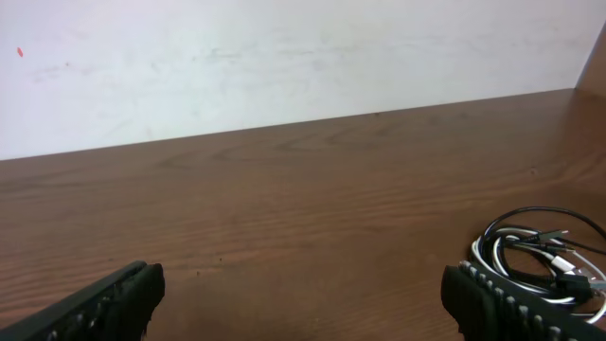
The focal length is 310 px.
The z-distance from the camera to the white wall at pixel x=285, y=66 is 57.9 centimetres.
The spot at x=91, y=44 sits 46.6 centimetres from the camera.
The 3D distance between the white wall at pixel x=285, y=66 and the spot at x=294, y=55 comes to 2.6 centimetres.
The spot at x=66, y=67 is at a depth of 47.0 centimetres.
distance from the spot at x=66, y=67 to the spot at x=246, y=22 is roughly 28.9 centimetres
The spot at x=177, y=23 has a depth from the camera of 48.8 centimetres.
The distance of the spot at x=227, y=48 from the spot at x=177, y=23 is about 8.6 centimetres.
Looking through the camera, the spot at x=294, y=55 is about 57.3 centimetres away.
